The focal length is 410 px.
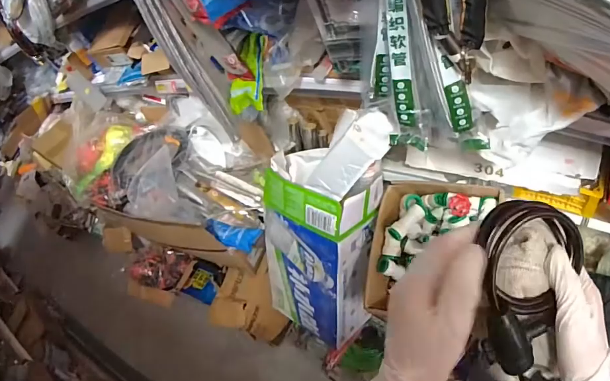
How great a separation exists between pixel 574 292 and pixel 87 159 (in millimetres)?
1296

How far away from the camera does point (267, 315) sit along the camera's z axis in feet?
4.10

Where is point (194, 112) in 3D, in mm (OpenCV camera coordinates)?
(-327, -236, 1159)

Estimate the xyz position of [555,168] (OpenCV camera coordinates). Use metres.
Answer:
(0.508, -0.062, 0.725)

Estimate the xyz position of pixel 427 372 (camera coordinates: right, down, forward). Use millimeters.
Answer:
(83, 126, 253)

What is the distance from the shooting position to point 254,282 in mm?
1242

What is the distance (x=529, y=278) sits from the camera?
27.6cm

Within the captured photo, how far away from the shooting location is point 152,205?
3.612 feet

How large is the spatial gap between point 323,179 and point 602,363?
68.3 centimetres

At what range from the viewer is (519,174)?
0.80 metres

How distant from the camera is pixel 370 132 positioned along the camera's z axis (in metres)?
0.76

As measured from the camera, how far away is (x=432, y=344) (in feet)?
0.83

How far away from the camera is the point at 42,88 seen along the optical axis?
4.764 feet

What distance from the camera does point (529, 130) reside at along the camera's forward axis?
56.5 cm
